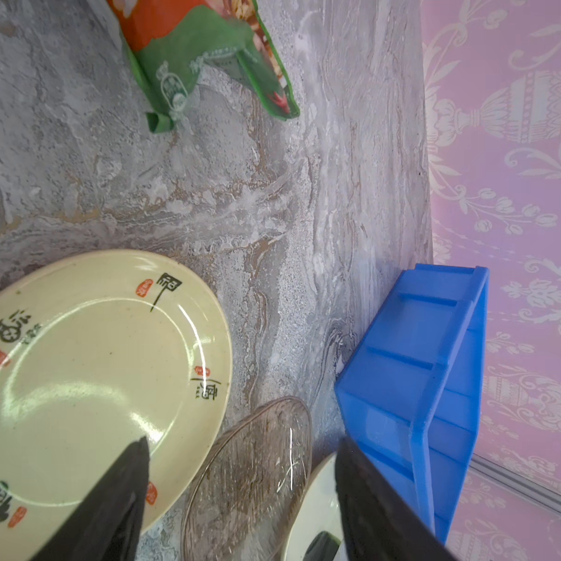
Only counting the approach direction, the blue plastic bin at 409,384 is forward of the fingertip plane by 17.4cm.
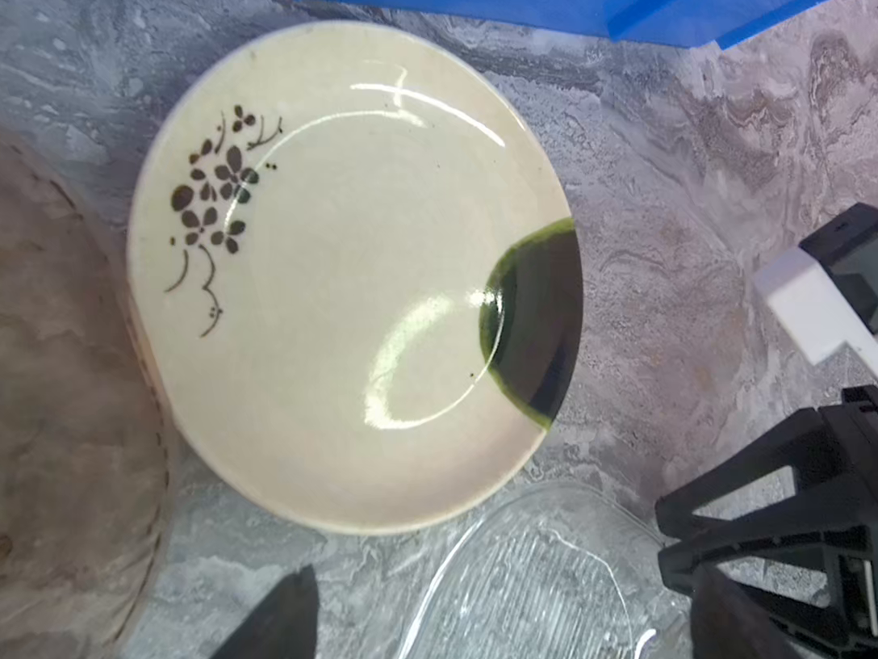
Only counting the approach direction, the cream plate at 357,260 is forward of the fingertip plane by 10.6cm.
